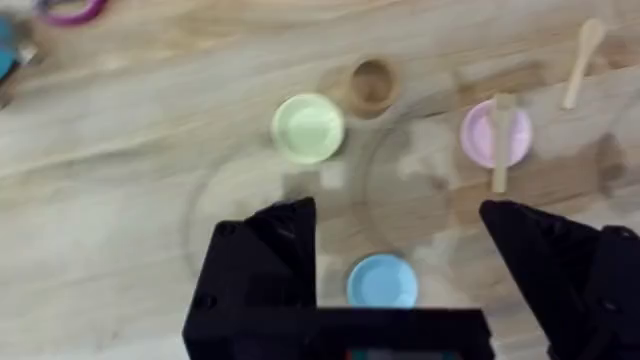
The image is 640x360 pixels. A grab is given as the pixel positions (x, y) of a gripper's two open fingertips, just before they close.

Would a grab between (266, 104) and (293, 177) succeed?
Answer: No

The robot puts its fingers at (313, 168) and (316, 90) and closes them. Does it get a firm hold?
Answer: Yes

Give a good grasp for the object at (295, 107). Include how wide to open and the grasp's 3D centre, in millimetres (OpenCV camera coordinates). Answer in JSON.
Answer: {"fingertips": [[286, 97], [328, 162]], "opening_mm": 90, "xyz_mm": [-11, -62, 421]}

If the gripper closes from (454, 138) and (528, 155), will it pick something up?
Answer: Yes

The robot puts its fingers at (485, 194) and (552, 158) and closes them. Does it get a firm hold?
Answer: No

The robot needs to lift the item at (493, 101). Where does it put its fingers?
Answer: [[455, 139], [531, 138]]

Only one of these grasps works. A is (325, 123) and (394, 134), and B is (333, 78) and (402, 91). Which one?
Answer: B

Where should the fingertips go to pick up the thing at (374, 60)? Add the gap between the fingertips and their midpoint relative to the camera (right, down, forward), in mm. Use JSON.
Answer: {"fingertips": [[337, 72], [398, 109]], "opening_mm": 78, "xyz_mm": [55, -101, 397]}

